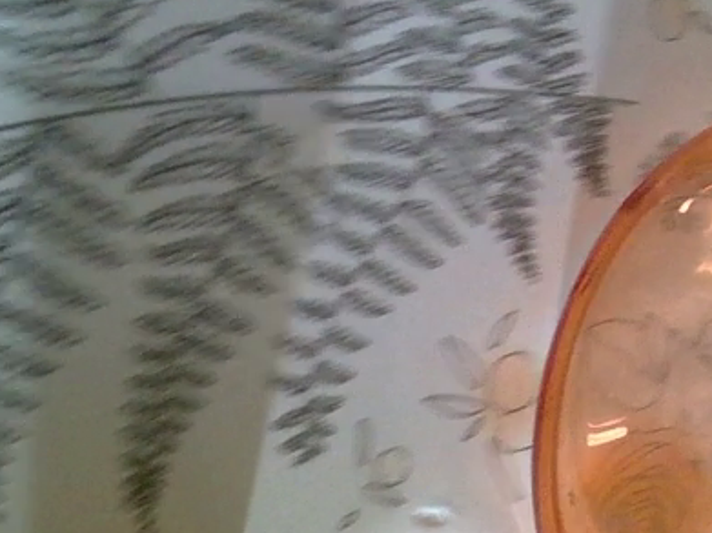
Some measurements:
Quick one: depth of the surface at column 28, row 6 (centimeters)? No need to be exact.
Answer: Roughly 8 centimeters
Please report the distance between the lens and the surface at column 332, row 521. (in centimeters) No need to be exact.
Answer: Roughly 10 centimeters
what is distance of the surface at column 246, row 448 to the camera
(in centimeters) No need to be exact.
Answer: Roughly 9 centimeters
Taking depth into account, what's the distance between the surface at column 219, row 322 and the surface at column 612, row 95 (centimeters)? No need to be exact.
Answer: Roughly 7 centimeters
